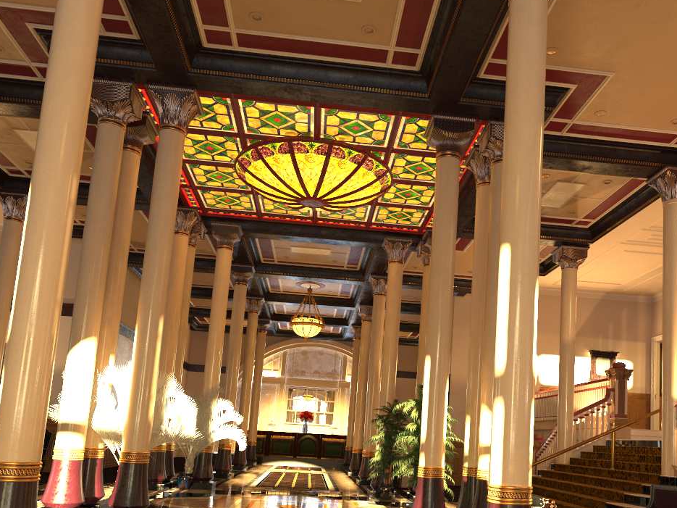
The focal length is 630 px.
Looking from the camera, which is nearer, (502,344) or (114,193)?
(502,344)

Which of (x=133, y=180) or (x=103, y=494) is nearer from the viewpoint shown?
(x=103, y=494)

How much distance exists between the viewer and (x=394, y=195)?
13.1 metres

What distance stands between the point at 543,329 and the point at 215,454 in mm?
14480

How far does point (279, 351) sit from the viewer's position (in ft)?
98.5

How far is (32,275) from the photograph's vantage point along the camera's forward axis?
16.8 feet

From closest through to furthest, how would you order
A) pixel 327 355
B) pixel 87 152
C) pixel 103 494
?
pixel 103 494 < pixel 87 152 < pixel 327 355

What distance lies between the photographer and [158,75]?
9.08 meters

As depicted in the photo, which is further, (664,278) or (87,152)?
(87,152)

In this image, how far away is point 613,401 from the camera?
1362cm

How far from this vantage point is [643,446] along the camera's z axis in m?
11.8

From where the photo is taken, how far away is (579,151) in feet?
34.0

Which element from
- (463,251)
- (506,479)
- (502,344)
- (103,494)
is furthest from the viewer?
(463,251)

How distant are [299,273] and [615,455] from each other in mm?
10320

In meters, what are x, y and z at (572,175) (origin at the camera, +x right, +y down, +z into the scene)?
(4.25, -1.43, 11.61)

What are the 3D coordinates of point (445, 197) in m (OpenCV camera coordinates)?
(1.52, -0.79, 9.15)

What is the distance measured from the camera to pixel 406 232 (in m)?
15.1

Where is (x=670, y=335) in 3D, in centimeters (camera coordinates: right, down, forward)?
(530, 126, 964)

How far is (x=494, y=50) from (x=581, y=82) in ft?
4.74

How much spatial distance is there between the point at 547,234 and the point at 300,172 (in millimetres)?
6068

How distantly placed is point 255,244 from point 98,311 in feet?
28.2

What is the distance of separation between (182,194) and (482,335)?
752cm

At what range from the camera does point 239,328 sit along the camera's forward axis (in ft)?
57.7
